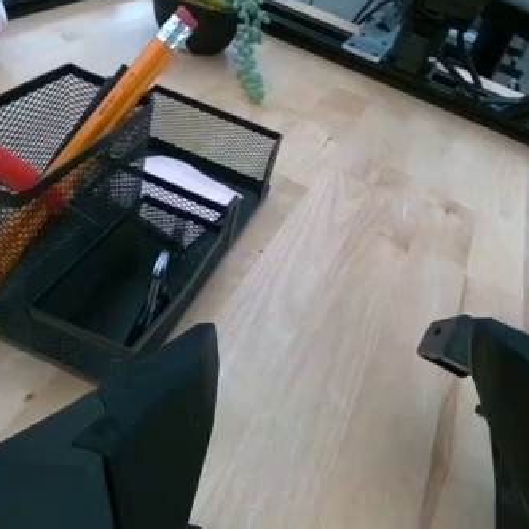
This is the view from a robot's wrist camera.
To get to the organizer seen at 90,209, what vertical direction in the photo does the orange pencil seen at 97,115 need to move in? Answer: down
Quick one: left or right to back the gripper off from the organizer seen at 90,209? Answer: right
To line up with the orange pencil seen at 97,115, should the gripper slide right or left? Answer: left
